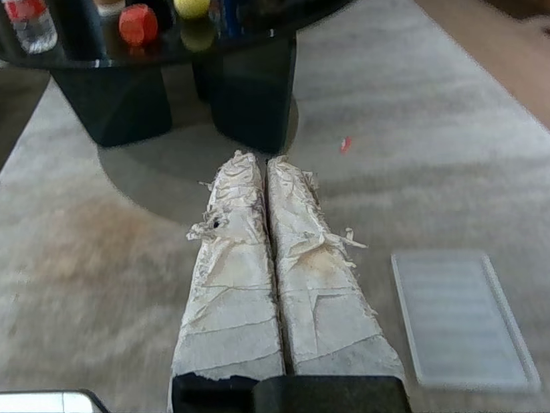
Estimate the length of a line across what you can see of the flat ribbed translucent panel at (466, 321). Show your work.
Physical span ≈ 19.6 cm
Edge pixels: (406, 335), (512, 311)
Apparent span = sqrt((512 - 406)^2 + (335 - 311)^2) = 109 px
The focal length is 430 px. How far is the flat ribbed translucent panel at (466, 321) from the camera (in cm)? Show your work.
Depth = focal length * physical span / apparent span = 430 * 19.6 / 109 = 77.3 cm
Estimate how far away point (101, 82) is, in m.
1.115
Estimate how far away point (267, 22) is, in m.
0.769
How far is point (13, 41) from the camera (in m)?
0.851
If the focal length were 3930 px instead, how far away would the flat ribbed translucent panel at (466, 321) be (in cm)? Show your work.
Depth = focal length * physical span / apparent span = 3930 * 19.6 / 109 = 706.7 cm
